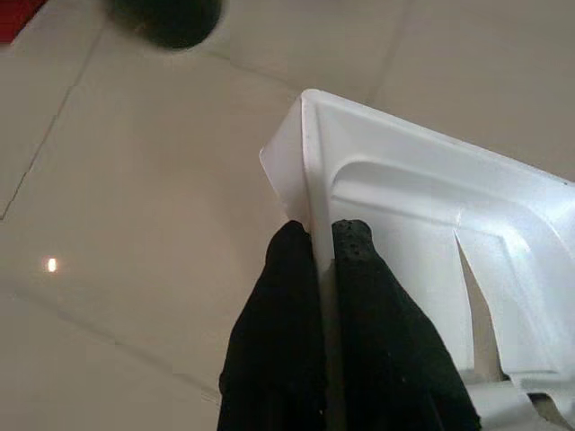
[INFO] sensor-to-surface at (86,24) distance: 79.3cm.
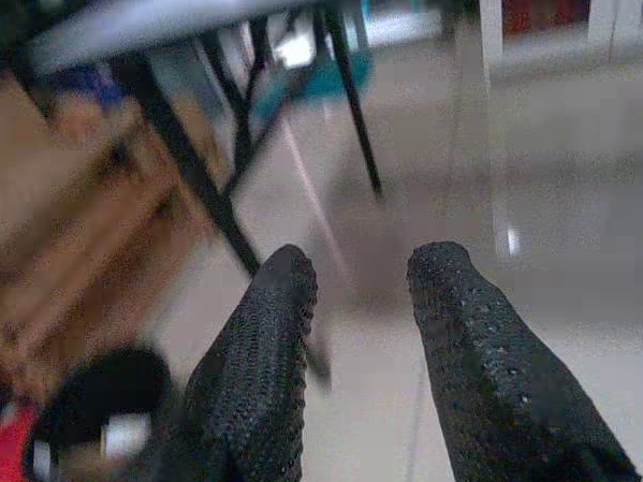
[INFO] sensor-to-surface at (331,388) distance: 87.0cm.
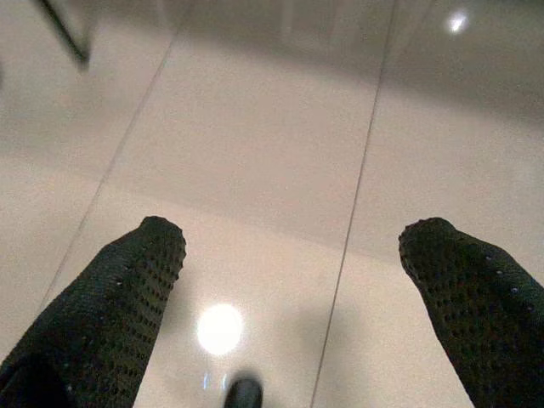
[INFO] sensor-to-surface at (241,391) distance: 61.7cm.
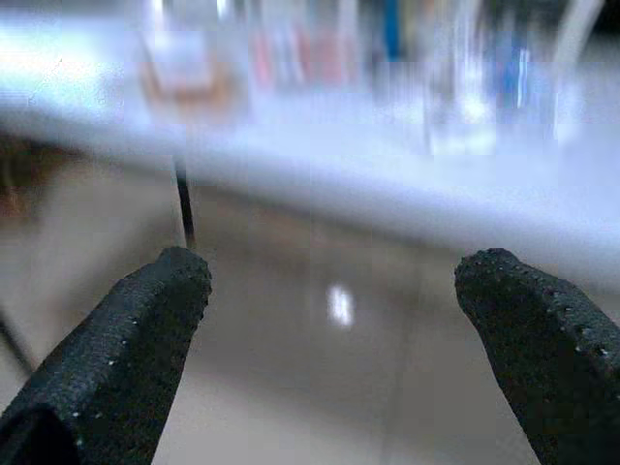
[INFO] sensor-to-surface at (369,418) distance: 84.9cm.
